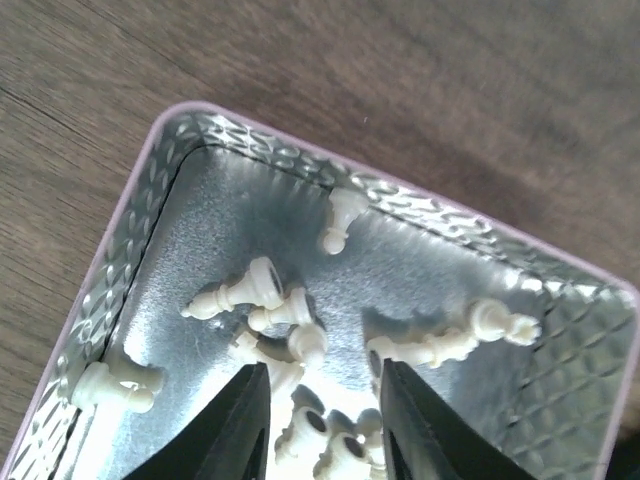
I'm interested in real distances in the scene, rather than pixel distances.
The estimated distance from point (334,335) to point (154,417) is 0.075 meters.
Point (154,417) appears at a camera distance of 0.146 meters.
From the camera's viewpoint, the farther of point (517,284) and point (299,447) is point (517,284).
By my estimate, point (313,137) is 0.165 meters from the camera.
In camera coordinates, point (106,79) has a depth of 0.151 meters.
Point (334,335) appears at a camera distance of 0.161 meters.
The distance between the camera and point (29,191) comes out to 0.145 meters.
